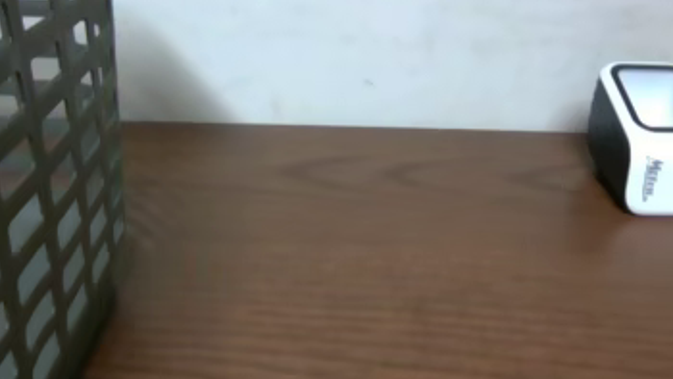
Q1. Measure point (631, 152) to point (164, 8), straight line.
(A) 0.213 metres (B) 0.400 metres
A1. (B)

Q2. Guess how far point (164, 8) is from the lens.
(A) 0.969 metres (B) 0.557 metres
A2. (B)

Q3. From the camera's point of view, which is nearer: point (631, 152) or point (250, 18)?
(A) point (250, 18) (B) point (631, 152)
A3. (B)

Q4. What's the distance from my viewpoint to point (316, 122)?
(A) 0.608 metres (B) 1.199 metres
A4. (A)

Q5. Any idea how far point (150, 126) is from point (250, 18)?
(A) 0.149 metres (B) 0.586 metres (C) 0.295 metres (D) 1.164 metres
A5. (A)

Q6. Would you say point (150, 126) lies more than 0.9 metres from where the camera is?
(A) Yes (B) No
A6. (B)

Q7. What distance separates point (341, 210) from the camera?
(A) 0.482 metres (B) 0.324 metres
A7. (A)

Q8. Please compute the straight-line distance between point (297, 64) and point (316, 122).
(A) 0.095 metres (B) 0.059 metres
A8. (B)

